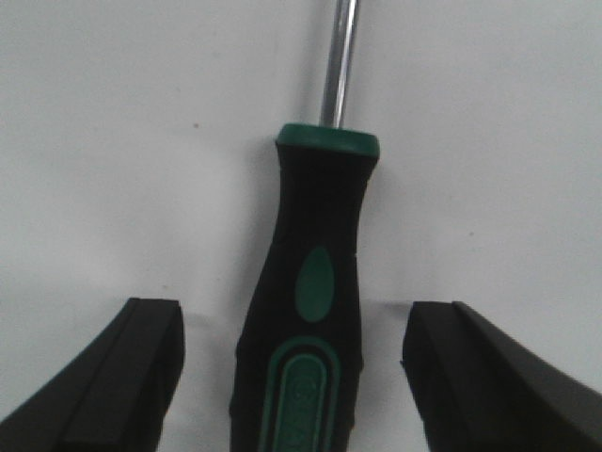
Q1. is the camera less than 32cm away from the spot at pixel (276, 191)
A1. yes

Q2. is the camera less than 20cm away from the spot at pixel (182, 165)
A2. yes

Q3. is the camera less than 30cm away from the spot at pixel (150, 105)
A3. yes

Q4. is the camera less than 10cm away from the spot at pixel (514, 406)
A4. yes

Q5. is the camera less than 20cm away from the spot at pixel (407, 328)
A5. yes

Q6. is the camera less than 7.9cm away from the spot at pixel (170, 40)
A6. no

